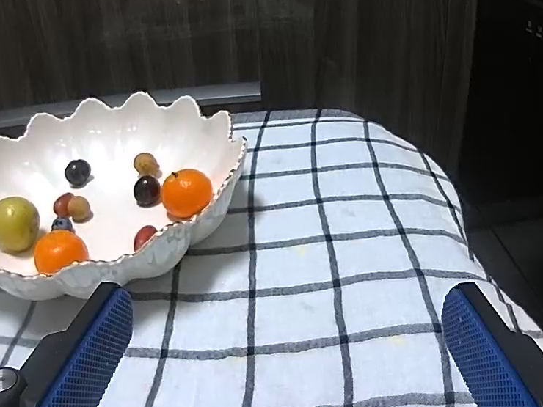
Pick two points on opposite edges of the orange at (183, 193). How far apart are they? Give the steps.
Physical size ≈ 4.7 cm
Edges: (162, 204), (210, 180)
Apparent size = √((210 - 162)² + (204 - 180)²) = 54 px
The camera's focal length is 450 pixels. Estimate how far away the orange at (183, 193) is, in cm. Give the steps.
Depth = focal length × physical size / apparent size = 450 × 4.7 / 54 = 39.2 cm
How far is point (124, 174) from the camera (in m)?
0.461
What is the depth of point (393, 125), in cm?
89.0
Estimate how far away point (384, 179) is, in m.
0.436
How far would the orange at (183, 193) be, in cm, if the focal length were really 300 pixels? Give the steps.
Depth = focal length × physical size / apparent size = 300 × 4.7 / 54 = 26.1 cm
